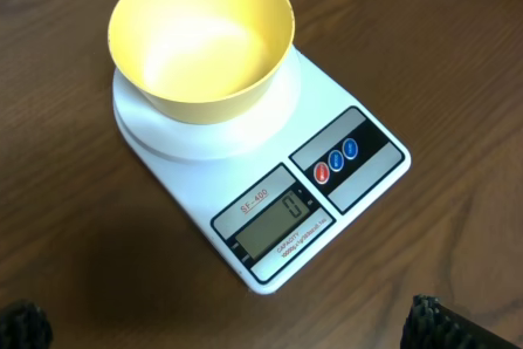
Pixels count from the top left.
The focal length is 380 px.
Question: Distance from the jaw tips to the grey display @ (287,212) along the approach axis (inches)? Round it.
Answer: 6 inches in the pointing direction.

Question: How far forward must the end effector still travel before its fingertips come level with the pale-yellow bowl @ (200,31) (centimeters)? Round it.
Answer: 24 centimeters more.

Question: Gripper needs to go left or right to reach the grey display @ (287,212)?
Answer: Confirmed: right.

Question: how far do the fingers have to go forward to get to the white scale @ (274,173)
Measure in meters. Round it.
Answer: Approximately 0.17 meters.

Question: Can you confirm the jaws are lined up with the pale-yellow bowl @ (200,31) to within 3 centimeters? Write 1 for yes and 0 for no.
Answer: 0

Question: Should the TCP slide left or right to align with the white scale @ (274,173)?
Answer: Hmm, right.

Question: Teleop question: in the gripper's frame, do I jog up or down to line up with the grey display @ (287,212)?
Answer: You'd move down.

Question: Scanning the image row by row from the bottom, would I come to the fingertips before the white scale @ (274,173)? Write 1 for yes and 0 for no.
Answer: 1.

